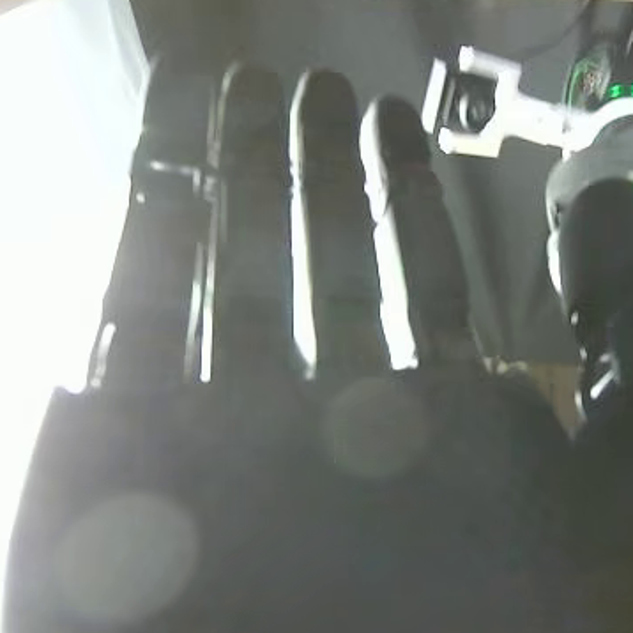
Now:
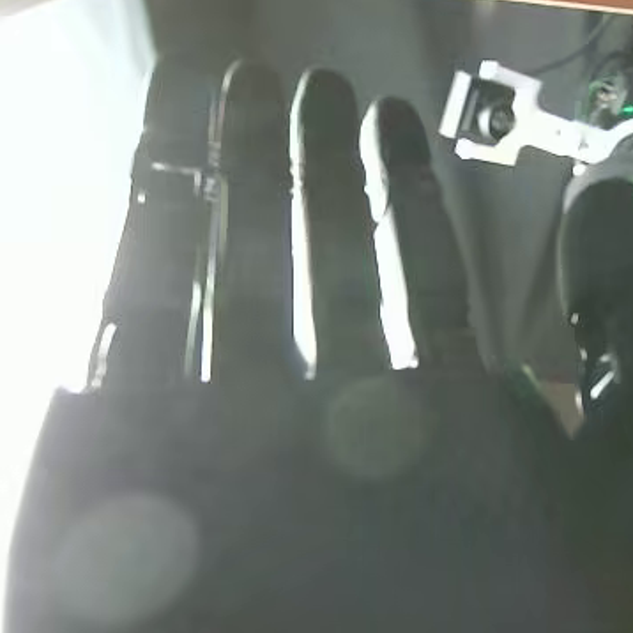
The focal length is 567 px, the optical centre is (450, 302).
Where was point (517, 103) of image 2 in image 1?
[499, 90]
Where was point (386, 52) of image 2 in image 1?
[378, 41]
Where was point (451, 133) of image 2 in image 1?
[431, 125]
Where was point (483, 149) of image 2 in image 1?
[465, 141]
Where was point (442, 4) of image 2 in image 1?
out of view
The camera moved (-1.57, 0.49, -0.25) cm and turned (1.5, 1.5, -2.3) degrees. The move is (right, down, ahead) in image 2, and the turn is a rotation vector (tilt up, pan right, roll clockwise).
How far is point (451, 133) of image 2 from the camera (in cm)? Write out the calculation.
Same point in image 1: (431, 125)
Lens distortion: small
Without the rotation = (431, 125) rotated by (-1.5, -1.5, 2.3) degrees = (423, 140)
Shift in x = 423 - 451 = -28 px
Pixels from centre = 423 - 450 = -27 px
Depth = (focal length · move right - pixels from centre · move ahead) / shift = (567 · (-1.57) - (-27) · (-0.25)) / (-28) = (-890.19 - 6.75) / (-28) = -896.94 / (-28) = 32.0 cm
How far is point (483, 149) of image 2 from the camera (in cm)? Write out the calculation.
Same point in image 1: (465, 141)
Lens distortion: small
Without the rotation = (465, 141) rotated by (-1.5, -1.5, 2.3) degrees = (456, 157)
Shift in x = 456 - 483 = -27 px
Pixels from centre = 456 - 450 = 6 px
Depth = (focal length · move right - pixels from centre · move ahead) / shift = (567 · (-1.57) - 6 · (-0.25)) / (-27) = (-890.19 - (-1.5)) / (-27) = -888.69 / (-27) = 32.9 cm
